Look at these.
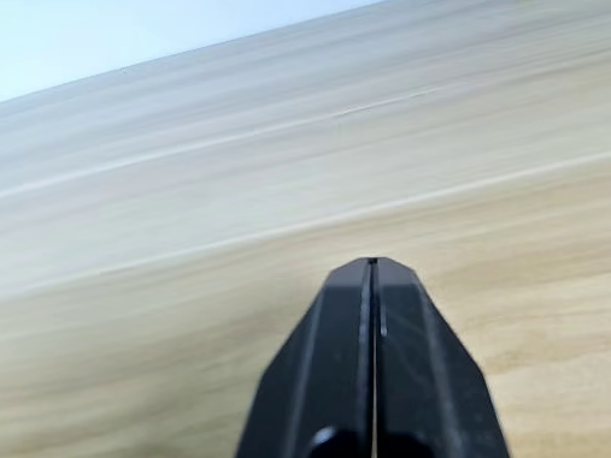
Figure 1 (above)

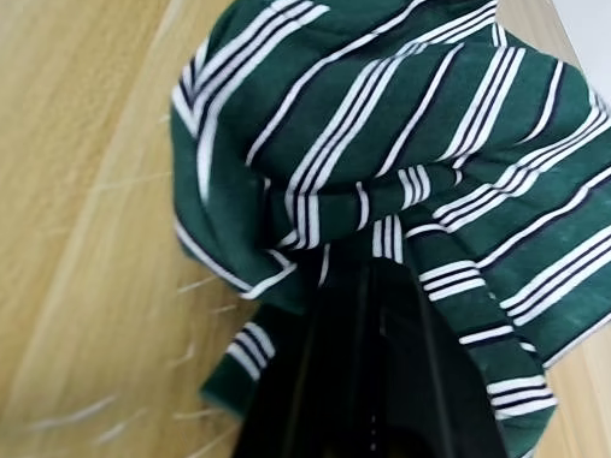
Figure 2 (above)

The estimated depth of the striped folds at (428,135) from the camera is 10.6 centimetres.
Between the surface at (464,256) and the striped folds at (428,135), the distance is 4.1 centimetres.
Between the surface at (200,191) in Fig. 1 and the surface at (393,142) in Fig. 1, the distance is 11.1 centimetres.
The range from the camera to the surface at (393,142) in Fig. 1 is 20.3 centimetres.
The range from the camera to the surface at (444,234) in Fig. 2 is 12.2 centimetres.
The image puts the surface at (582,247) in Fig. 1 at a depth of 11.5 centimetres.
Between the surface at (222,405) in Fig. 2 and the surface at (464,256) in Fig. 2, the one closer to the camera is the surface at (222,405) in Fig. 2.
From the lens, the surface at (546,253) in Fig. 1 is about 11.7 centimetres away.
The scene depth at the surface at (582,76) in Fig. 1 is 20.6 centimetres.
